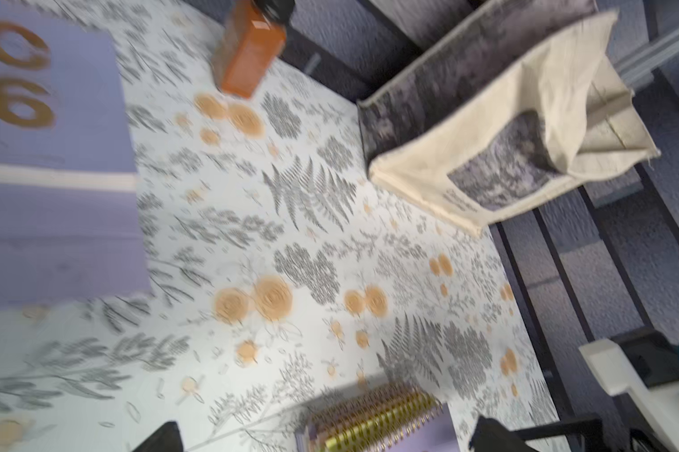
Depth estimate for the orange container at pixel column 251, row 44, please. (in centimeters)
Approximately 28.7 centimetres.

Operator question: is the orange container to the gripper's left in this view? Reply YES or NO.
YES

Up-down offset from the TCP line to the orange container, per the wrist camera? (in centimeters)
Just 13.3 centimetres up.

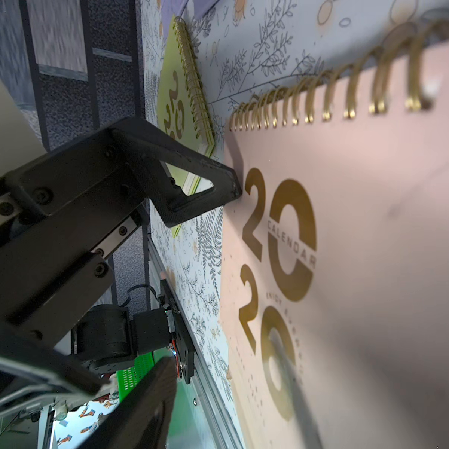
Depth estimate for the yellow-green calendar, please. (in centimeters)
Approximately 25.2 centimetres.

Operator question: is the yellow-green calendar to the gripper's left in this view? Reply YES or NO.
YES

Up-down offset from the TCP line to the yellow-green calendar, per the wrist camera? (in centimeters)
Just 7.0 centimetres up.

